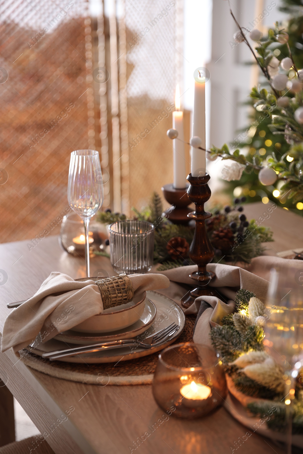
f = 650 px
Do you know how wide the champagne flute at 85,189 is (m)?
0.071 m

What's the spatial distance between the brown glass candlestick at 199,240 and the champagne flute at 85,189 (m)?
0.255 m

Is it the champagne flute at 85,189 or the white dinner plate at 127,353 that's closer to the camera?
the white dinner plate

Please tell me how long the champagne flute at 85,189 is. (in m)
0.255 m

